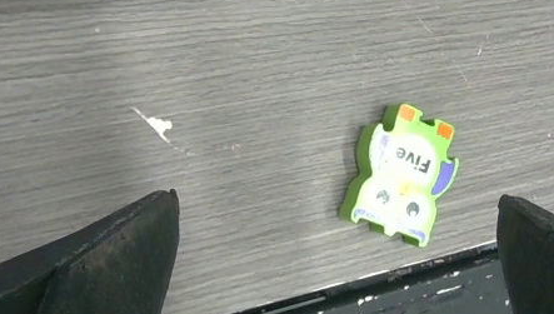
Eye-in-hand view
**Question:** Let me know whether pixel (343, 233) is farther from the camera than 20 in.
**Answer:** No

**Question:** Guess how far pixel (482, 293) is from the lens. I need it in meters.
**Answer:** 0.312 m

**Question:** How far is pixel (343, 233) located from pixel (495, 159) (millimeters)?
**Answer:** 108 mm

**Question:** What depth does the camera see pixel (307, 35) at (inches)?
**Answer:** 11.4 in

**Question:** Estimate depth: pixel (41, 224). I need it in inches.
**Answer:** 10.2 in

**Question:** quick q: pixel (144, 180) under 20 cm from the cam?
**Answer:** No

